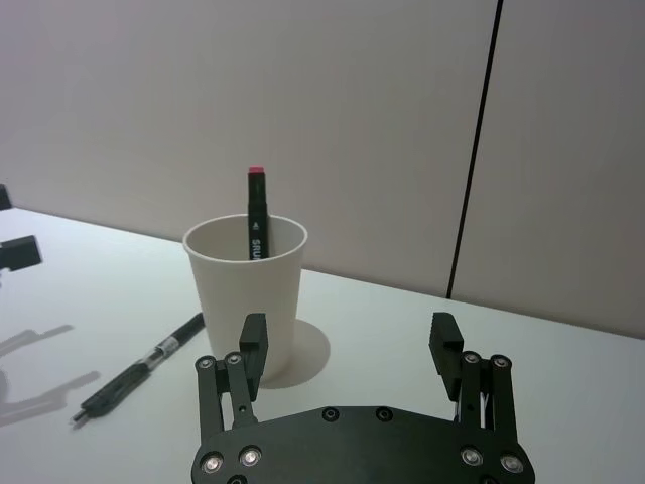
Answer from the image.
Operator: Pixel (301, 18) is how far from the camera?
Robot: approx. 37.3 cm
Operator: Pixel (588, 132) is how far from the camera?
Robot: approx. 32.7 cm
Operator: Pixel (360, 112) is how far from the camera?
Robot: approx. 38.8 cm
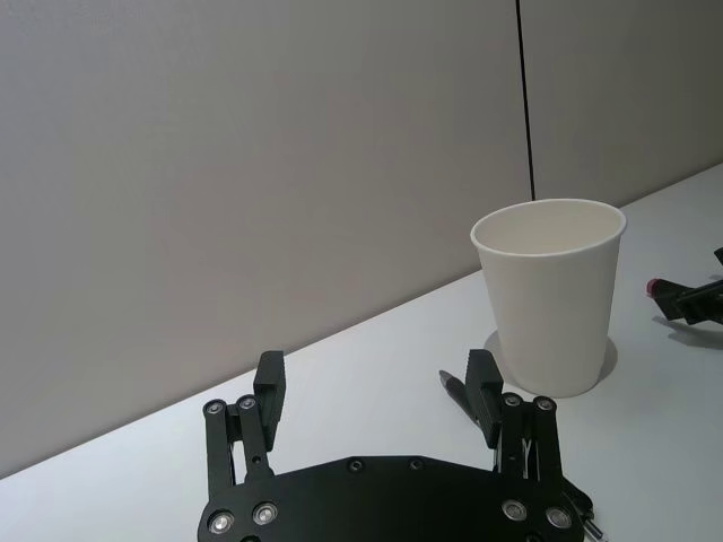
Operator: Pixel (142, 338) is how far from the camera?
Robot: approx. 36.3 cm
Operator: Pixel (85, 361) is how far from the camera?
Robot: approx. 35.1 cm
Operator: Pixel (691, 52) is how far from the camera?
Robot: approx. 50.7 cm
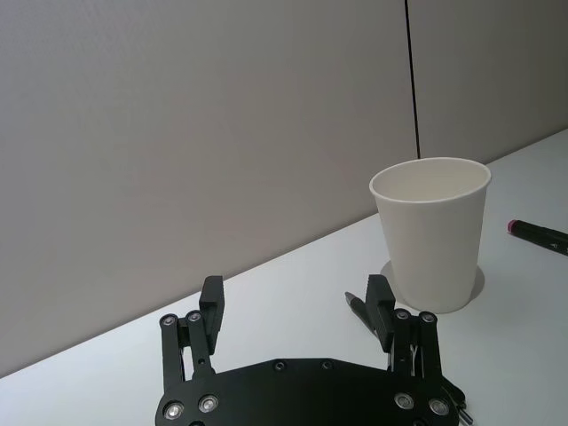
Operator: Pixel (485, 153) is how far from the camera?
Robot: approx. 53.4 cm
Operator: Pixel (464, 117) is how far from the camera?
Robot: approx. 49.3 cm
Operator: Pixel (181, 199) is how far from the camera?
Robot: approx. 37.1 cm
